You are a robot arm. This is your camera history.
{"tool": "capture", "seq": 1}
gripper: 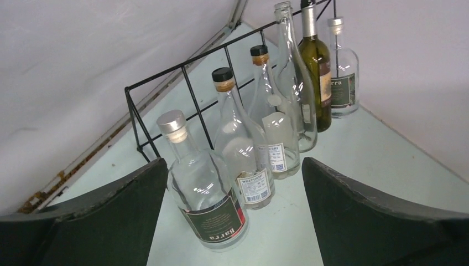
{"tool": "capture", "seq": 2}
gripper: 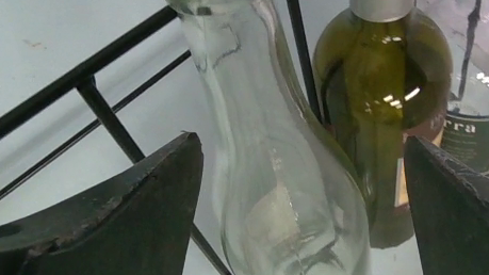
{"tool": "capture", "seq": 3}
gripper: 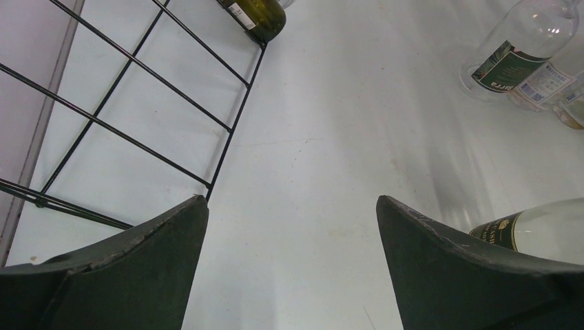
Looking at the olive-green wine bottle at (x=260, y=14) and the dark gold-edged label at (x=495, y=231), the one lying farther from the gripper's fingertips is the olive-green wine bottle.
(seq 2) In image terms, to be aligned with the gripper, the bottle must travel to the left.
